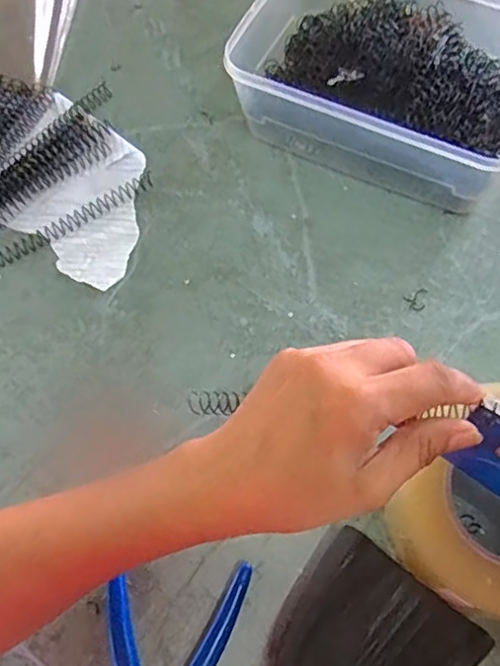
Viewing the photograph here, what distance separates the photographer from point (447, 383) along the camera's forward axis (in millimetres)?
229

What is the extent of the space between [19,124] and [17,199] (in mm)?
76

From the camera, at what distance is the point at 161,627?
1.111 ft

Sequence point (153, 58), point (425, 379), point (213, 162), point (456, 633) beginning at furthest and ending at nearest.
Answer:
point (153, 58) → point (213, 162) → point (456, 633) → point (425, 379)

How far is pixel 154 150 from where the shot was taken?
1.649 feet

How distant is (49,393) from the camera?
0.408 meters

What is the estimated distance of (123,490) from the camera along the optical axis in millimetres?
251

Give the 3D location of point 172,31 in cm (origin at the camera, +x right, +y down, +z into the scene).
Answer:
(-7.1, -28.1, 57.4)

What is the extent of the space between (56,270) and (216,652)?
291mm

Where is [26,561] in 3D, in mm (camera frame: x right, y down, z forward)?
(-95, 98, 249)

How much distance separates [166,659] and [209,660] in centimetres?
2.6

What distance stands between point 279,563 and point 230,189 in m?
0.290

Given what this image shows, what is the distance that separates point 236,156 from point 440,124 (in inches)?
6.40

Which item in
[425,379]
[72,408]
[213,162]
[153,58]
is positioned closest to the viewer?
[425,379]

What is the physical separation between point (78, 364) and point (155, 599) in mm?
167

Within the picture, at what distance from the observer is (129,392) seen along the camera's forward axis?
1.339 feet

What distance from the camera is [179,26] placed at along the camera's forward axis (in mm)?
577

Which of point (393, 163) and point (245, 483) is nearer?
point (245, 483)

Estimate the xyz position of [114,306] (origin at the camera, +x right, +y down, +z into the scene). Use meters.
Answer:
(-0.099, -0.018, 0.436)

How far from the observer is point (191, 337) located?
0.422 meters

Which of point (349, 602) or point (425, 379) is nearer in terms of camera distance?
point (425, 379)

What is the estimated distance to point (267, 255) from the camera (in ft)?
1.474
